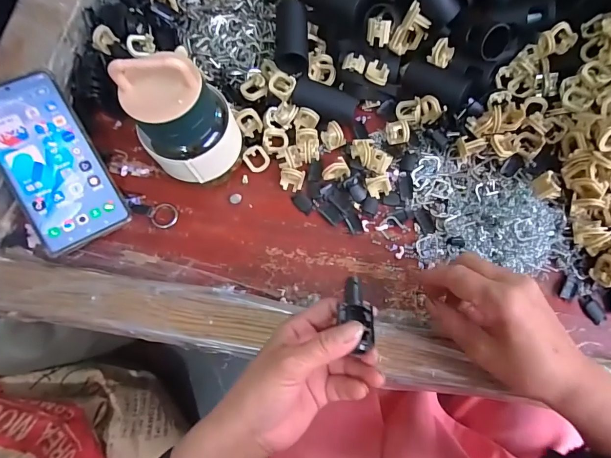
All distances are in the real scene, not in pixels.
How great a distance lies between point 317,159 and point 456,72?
0.160 metres

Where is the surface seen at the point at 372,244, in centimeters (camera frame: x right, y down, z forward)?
(6.2, 1.4, 34.8)

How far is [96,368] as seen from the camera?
2.586 feet

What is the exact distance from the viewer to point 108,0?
418 mm

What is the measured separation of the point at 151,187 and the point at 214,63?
141mm

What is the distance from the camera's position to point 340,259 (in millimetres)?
348

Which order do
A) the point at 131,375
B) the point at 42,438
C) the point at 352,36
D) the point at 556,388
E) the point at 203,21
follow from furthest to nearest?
the point at 131,375
the point at 42,438
the point at 203,21
the point at 352,36
the point at 556,388

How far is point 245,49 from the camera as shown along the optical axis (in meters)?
0.392

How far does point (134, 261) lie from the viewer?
361mm

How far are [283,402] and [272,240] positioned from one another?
155 millimetres

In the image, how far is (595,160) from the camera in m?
0.302

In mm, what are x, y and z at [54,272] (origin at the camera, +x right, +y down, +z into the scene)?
(-215, 37, 342)

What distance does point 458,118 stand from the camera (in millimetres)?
354

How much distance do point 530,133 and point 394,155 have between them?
12.5 centimetres

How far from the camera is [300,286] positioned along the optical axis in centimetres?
34.3

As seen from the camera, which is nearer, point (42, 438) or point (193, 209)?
point (193, 209)

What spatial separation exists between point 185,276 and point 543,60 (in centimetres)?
39.9

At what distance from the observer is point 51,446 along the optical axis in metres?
0.638

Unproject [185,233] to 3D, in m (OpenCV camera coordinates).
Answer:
(-0.111, 0.005, 0.364)

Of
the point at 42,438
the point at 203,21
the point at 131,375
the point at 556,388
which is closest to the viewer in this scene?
the point at 556,388

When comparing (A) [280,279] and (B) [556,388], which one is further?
(A) [280,279]

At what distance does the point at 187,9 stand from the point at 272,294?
1.029ft
